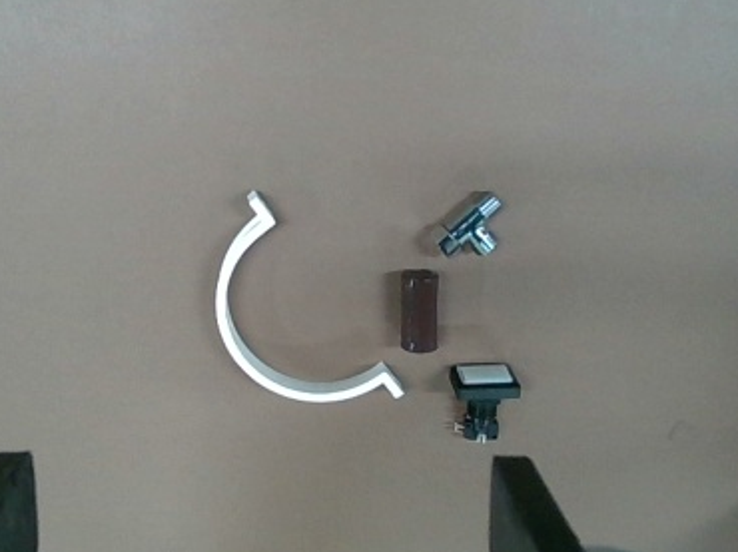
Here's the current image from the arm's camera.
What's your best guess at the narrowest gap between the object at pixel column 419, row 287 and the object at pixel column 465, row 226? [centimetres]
1.7
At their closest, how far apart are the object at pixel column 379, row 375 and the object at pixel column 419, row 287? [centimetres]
2.1
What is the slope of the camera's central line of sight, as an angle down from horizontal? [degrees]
73
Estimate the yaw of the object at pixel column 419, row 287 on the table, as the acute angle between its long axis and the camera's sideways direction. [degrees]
90
